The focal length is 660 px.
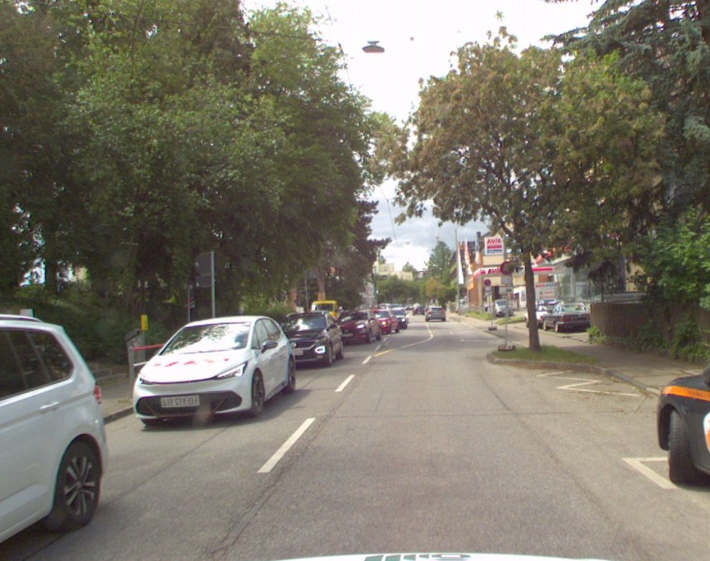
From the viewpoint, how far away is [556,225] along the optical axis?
50.5 ft

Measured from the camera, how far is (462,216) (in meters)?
21.4

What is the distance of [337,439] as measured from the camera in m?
7.51

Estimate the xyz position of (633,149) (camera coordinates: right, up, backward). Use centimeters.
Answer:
(695, 320, -1596)

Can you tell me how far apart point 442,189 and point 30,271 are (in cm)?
1230

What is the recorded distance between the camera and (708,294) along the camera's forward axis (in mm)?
12968

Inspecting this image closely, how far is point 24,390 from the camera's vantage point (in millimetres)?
4611

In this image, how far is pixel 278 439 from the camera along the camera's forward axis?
758 cm

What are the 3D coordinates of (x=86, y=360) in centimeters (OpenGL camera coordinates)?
(-219, -66, -567)

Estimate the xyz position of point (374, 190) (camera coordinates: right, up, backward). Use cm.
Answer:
(124, 486, -3654)

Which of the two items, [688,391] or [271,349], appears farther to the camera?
[271,349]

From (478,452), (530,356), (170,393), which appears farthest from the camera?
(530,356)

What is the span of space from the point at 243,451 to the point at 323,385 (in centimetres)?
601

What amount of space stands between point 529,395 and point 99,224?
512 inches

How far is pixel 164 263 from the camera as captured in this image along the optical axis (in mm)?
26596

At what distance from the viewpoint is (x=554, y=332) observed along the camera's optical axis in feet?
95.5

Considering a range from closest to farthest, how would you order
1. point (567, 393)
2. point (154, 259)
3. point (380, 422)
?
1. point (380, 422)
2. point (567, 393)
3. point (154, 259)

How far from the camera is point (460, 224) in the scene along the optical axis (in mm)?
21762

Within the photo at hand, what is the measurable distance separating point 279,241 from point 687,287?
24551mm

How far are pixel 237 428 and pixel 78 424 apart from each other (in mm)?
3521

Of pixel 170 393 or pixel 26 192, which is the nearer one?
pixel 170 393

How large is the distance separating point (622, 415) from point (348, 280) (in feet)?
228

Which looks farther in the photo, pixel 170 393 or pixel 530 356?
pixel 530 356
